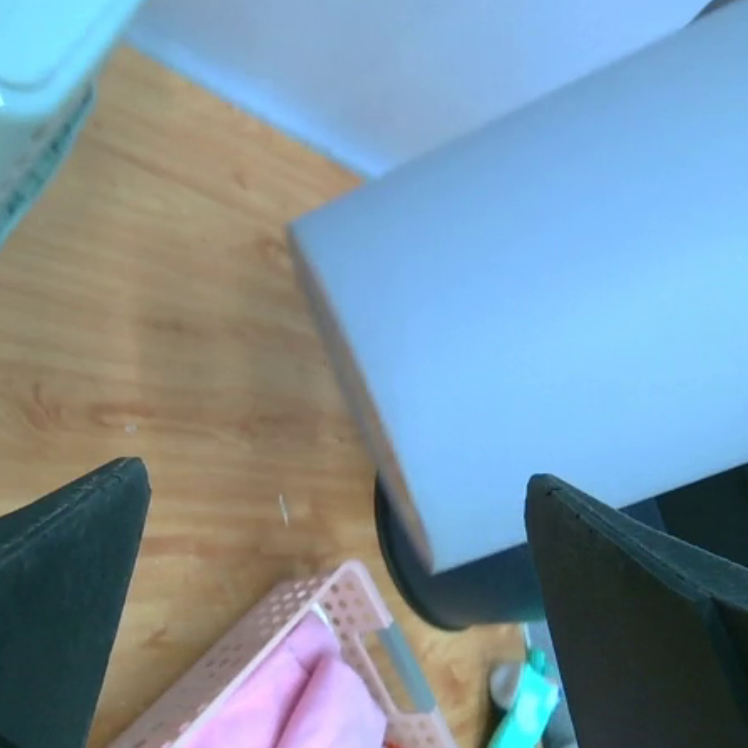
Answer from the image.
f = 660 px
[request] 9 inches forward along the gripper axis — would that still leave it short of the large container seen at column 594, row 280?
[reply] no
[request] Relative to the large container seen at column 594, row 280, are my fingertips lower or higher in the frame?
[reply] lower
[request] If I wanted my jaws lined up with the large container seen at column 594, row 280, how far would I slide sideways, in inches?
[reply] right by 3.6 inches
